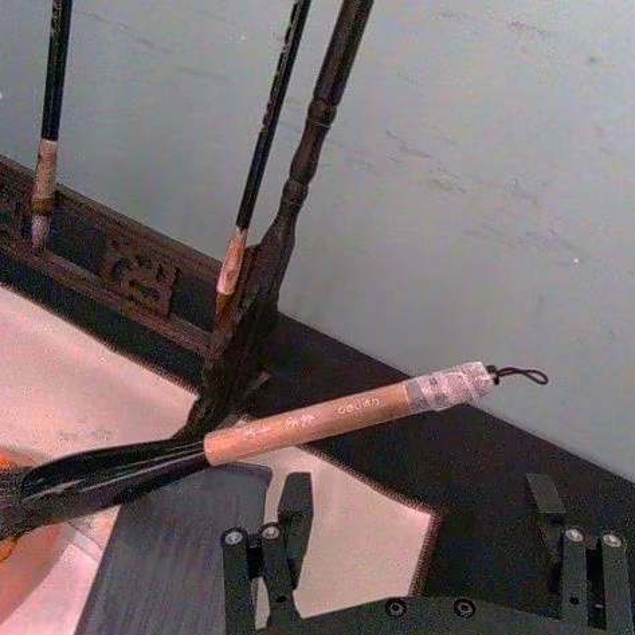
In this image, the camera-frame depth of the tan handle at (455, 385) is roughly 20 cm.
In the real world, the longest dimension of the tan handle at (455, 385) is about 12 cm.
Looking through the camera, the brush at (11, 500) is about 21 cm away.
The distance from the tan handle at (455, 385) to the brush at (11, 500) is 18 cm.
